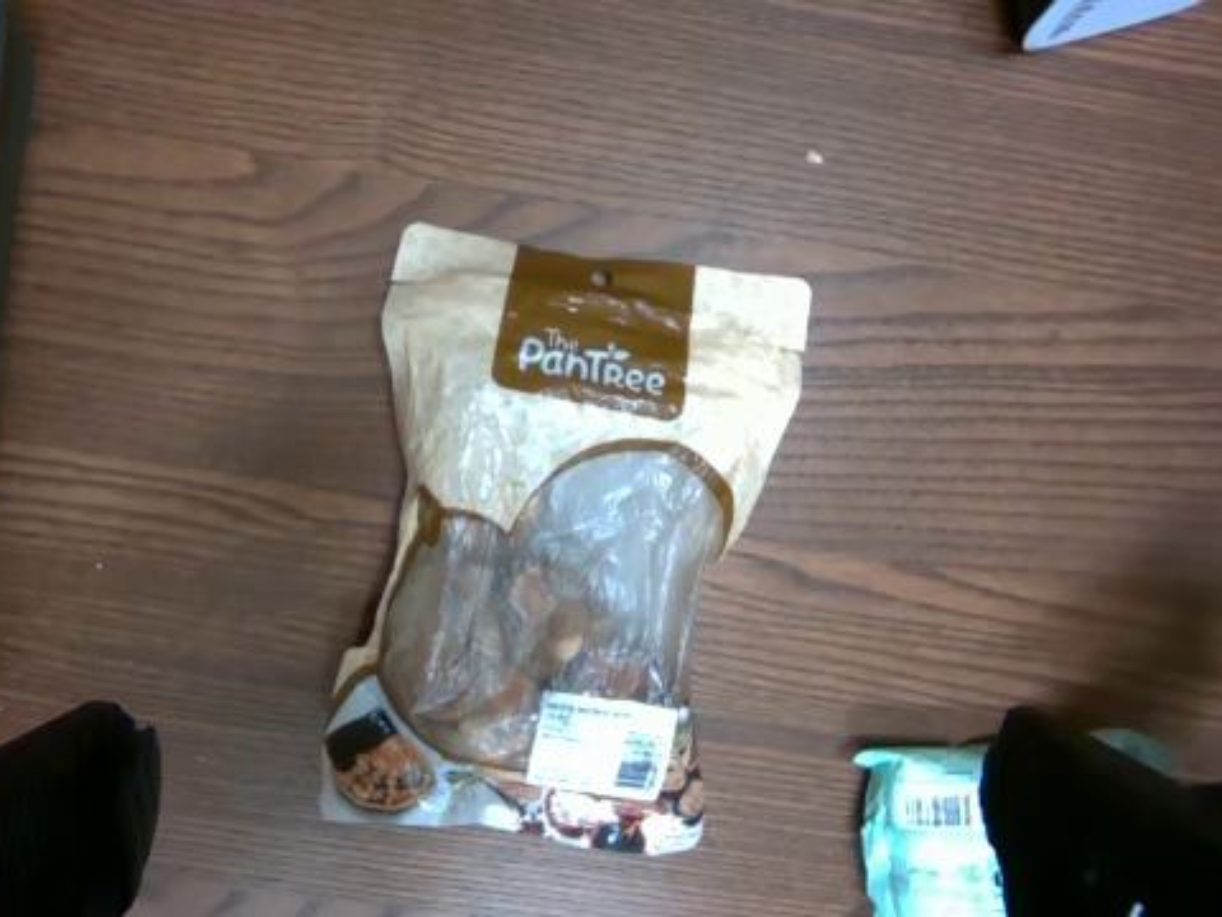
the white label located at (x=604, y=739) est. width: 49 mm
